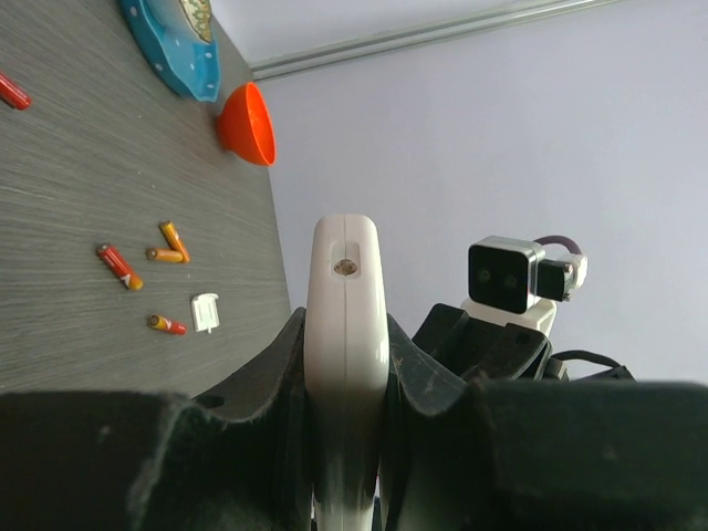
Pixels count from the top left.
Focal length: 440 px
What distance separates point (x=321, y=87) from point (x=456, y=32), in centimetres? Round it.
My estimate is 28 cm.
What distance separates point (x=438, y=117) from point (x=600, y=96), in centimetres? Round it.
My estimate is 31 cm.
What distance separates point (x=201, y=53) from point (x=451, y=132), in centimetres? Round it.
My estimate is 48 cm.
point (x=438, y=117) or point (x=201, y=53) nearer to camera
I'd say point (x=201, y=53).
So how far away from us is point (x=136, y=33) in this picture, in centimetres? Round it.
Estimated at 40 cm.
